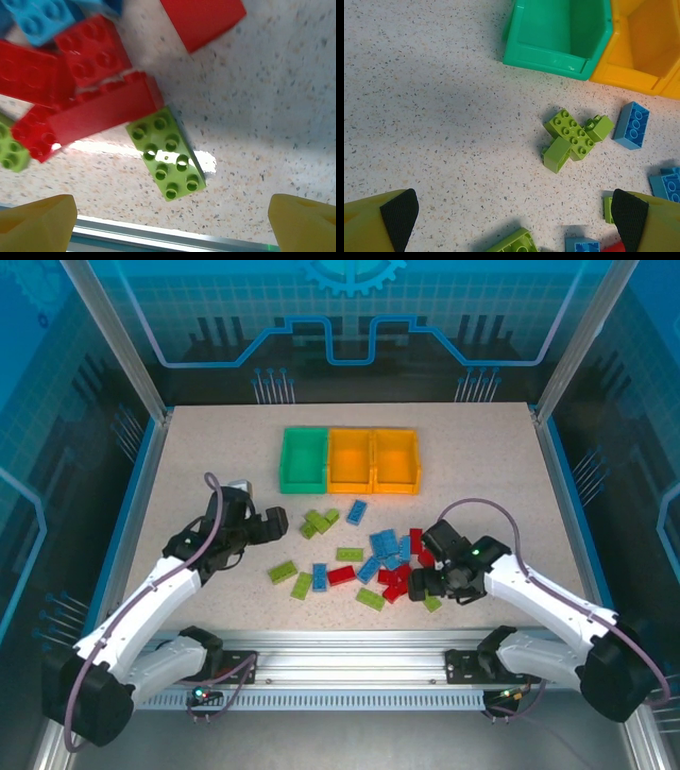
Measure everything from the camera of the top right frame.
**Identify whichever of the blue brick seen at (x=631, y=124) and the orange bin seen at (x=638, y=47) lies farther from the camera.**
the orange bin

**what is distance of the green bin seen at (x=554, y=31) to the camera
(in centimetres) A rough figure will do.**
approximately 32 cm

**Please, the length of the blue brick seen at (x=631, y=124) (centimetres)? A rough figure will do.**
approximately 7 cm

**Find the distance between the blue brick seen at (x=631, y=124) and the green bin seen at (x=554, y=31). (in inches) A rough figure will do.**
approximately 7 in

